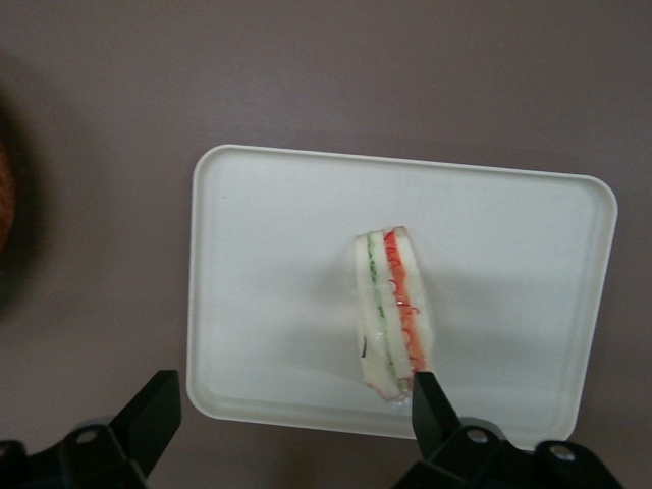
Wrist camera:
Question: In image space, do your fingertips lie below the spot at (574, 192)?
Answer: Yes.

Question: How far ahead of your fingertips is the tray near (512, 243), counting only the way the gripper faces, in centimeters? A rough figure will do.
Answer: 20 cm in the pointing direction.

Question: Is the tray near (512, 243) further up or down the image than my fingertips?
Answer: The tray near (512, 243) is further up in the image.

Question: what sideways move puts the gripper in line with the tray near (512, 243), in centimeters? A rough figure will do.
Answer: Something like 18 cm right.

